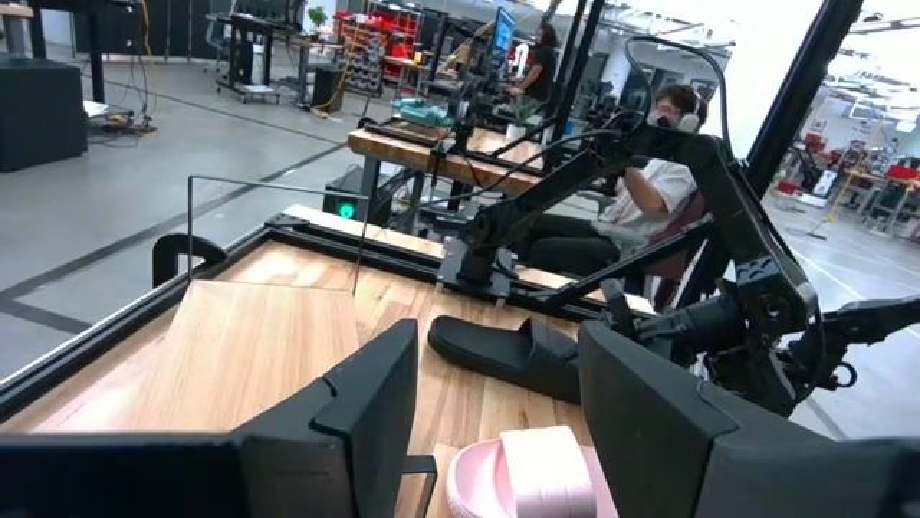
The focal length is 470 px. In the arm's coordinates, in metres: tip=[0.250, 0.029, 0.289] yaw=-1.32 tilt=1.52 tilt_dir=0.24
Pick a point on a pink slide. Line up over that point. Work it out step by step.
Pink slide: pixel (525, 475)
Going straight down, the gripper lands: below the image
Error right in the image ≈ 0.104 m
Error up in the image ≈ 0.214 m
Image right, in the arm's axes = (cos(yaw), sin(yaw)) = (cos(-1.32), sin(-1.32)) = (0.248, -0.969)
Image up, in the arm's axes = (-sin(yaw), cos(yaw)) = (0.969, 0.248)
Move = error right * image right + error up * image up = 0.104 * (0.248, -0.969) + 0.214 * (0.969, 0.248) = (0.233, -0.048) m
Goal = tip + move = (0.250, 0.029) + (0.233, -0.048) = (0.483, -0.019) m
Distance to move = sqrt(0.233^2 + (-0.048)^2) = 0.238 m
Already lined up (within 0.02 m)? 0.238 >= 0.02, so no
